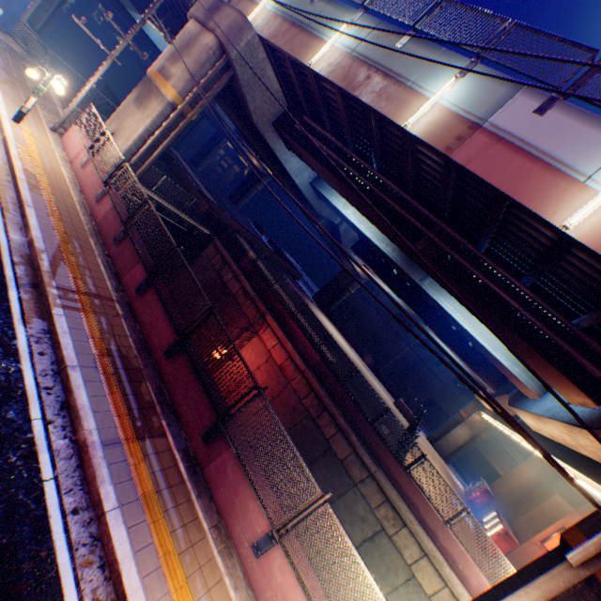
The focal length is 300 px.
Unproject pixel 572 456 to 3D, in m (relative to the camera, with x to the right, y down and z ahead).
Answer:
(9.37, 5.39, 10.36)

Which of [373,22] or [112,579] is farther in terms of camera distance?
[373,22]

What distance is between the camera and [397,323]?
48.3m

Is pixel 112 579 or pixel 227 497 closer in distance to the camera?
pixel 112 579

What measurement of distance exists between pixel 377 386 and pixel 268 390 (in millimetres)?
17744

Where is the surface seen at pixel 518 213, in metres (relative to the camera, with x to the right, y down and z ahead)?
(5.83, -2.32, 8.02)

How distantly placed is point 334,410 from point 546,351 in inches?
384

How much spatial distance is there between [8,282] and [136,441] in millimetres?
4342

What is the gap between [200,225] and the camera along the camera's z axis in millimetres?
21781

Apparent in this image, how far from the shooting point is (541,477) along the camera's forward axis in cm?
2283

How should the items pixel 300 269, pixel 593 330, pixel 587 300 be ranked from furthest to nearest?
pixel 300 269 → pixel 593 330 → pixel 587 300

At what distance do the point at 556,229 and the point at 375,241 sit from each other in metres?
11.3

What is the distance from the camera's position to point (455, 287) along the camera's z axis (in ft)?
36.2

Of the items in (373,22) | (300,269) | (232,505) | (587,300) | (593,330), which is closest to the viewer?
(232,505)

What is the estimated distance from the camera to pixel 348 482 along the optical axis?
14.9 meters

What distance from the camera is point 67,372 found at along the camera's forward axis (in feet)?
18.8

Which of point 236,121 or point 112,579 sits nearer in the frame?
point 112,579

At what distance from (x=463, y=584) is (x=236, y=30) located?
975 inches

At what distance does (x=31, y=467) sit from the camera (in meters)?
4.41

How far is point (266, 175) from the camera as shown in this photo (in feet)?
167

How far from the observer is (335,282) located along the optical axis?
41.2 meters

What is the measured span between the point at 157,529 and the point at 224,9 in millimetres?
18132

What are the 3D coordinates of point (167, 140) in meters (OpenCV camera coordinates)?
(-6.26, -7.54, 14.16)
